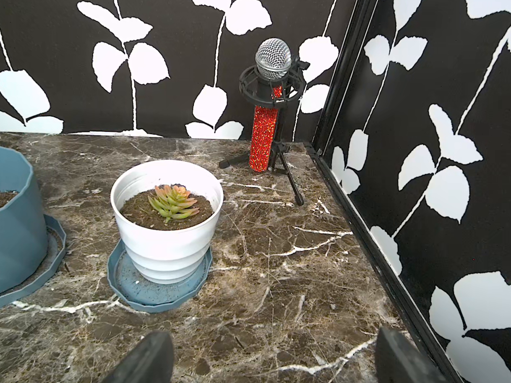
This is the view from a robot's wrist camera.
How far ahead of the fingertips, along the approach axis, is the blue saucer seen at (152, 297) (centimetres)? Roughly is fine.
approx. 20cm
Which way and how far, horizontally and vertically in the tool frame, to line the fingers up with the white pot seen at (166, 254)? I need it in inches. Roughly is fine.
left 5in, down 5in
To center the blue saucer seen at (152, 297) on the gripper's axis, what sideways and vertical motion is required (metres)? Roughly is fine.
left 0.16m, down 0.20m
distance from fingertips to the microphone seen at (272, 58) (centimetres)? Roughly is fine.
approx. 37cm
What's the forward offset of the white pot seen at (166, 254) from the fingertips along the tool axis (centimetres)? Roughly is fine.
approx. 19cm
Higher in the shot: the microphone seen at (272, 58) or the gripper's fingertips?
the microphone seen at (272, 58)
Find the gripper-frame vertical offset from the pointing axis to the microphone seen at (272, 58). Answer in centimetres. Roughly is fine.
up 5cm
